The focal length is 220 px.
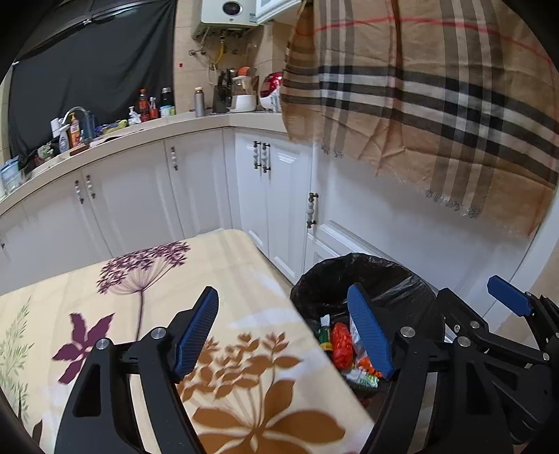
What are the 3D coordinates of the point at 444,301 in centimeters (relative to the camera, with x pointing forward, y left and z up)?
(11.3, -11.4, -4.7)

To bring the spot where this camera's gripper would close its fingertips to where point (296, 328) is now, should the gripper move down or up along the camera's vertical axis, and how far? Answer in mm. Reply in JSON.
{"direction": "down", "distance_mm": 62}

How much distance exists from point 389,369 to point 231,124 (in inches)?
42.17

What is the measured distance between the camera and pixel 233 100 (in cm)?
103.4

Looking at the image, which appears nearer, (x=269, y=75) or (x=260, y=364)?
(x=260, y=364)

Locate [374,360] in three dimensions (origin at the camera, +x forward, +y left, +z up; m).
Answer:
(0.071, -0.038, -0.052)

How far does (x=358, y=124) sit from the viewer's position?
357 mm

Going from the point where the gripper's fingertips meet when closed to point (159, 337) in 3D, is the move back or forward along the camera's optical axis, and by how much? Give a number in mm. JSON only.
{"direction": "back", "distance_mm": 63}

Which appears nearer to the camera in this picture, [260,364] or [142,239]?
[260,364]

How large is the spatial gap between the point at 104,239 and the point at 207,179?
2.099ft

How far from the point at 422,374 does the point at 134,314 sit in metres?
0.28

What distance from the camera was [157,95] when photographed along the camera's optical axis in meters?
1.07

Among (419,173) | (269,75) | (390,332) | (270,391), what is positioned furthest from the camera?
(269,75)

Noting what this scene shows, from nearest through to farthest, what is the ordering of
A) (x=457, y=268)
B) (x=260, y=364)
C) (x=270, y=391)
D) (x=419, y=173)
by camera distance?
(x=270, y=391) < (x=260, y=364) < (x=419, y=173) < (x=457, y=268)

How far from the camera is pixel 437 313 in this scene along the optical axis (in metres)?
0.28

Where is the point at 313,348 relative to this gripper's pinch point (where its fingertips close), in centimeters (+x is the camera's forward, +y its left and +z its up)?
(5.4, -3.0, -7.6)

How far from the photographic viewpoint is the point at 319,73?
38.4 centimetres

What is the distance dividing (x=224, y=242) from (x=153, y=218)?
841 mm

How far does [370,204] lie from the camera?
47.4 cm

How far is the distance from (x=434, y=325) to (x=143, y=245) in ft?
4.03

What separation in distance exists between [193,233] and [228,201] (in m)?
0.27

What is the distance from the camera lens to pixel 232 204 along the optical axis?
119.1cm

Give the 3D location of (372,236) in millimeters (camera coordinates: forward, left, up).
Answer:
(499, -222, -6)

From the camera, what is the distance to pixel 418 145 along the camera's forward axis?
0.28m

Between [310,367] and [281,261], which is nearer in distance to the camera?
[310,367]

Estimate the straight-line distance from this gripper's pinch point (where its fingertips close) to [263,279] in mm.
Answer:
138

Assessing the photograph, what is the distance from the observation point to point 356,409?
5.10 inches
